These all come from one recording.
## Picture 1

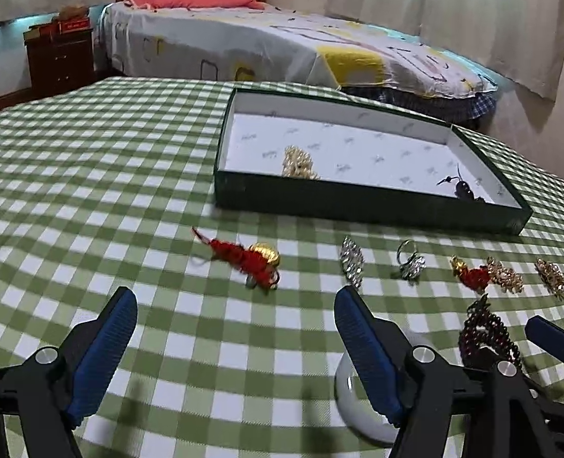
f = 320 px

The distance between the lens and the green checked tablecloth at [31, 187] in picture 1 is 220 millimetres.
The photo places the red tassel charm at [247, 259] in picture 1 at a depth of 196 millimetres.
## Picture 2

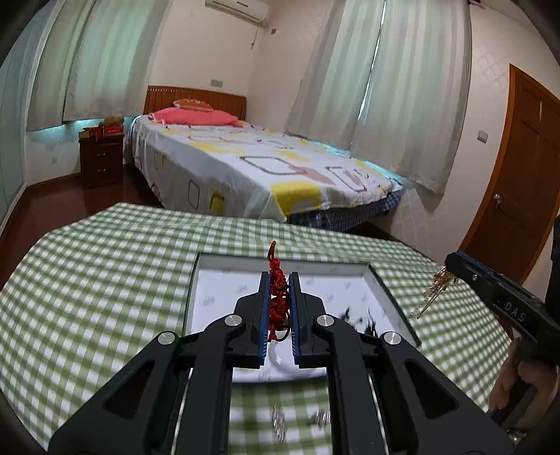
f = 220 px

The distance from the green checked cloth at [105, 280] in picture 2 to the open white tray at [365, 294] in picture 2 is 459 millimetres.
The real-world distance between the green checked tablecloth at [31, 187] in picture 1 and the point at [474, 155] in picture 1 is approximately 514 millimetres.
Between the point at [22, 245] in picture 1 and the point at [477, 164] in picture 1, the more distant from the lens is the point at [477, 164] in picture 1.
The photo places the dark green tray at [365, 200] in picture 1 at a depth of 237 millimetres.
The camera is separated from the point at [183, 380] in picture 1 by 137 millimetres.
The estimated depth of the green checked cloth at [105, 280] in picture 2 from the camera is 251 millimetres.
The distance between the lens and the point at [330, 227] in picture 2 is 871 millimetres.
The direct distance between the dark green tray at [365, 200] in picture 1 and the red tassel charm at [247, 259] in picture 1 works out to 103 millimetres.
